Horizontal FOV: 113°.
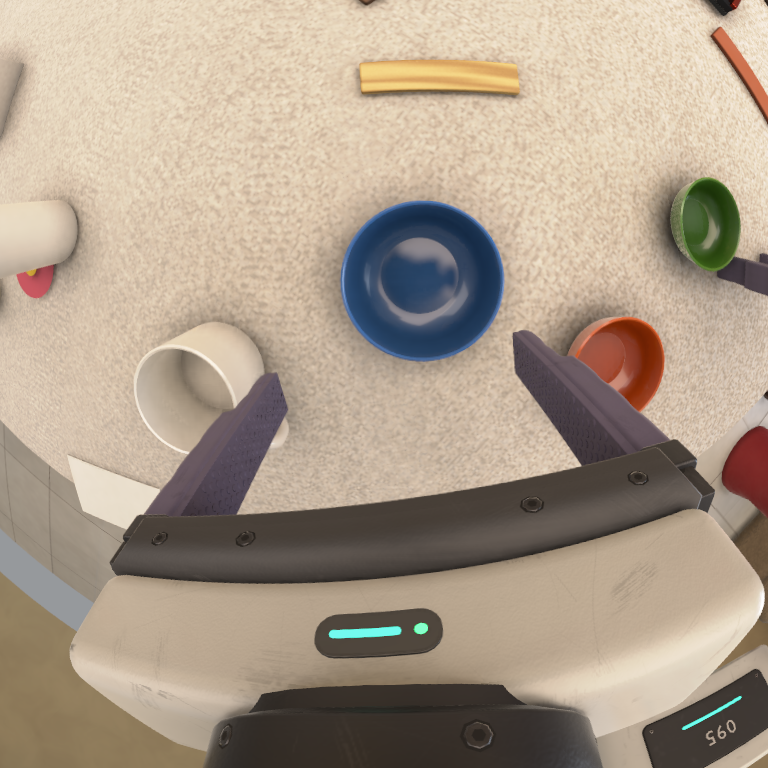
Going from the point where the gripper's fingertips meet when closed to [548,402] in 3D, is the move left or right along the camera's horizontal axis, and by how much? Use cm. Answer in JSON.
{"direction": "right", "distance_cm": 6.2}

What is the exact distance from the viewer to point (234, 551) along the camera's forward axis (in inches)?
2.77

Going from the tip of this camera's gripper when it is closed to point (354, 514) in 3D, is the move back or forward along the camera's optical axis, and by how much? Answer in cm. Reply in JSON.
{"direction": "back", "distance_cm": 13.2}

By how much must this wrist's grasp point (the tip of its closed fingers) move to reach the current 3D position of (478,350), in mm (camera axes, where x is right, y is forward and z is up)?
(71, 105, 21)

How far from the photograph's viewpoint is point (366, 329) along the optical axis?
0.268 m

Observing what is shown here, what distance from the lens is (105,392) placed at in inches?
13.30

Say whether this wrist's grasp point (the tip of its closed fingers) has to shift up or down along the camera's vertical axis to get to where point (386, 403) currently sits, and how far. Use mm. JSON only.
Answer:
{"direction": "down", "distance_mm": 23}

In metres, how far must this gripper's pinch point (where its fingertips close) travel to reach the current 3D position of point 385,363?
0.112

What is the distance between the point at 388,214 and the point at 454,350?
10.3 cm

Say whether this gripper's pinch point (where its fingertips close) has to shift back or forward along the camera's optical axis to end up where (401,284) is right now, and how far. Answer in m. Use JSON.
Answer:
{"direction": "forward", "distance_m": 0.078}

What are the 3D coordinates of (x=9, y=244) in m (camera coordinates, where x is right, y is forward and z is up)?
(-0.293, 0.188, 0.109)

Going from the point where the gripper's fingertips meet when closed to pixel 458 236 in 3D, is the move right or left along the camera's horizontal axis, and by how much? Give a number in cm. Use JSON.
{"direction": "right", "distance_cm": 4.7}

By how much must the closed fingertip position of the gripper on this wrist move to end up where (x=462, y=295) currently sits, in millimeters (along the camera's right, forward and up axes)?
(53, 77, 61)

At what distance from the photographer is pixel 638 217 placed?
0.853 feet

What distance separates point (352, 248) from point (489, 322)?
10.5 centimetres

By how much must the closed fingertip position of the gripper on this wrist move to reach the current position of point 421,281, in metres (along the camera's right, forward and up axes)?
(0.022, 0.077, 0.071)

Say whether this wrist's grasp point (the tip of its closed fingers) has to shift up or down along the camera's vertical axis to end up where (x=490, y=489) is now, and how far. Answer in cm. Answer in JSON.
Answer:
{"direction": "down", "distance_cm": 2.8}

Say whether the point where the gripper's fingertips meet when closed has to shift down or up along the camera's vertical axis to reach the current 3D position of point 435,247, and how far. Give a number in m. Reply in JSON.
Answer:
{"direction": "up", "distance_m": 0.095}

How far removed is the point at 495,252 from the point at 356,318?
0.104 m

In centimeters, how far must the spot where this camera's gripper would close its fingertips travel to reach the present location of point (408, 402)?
12.8
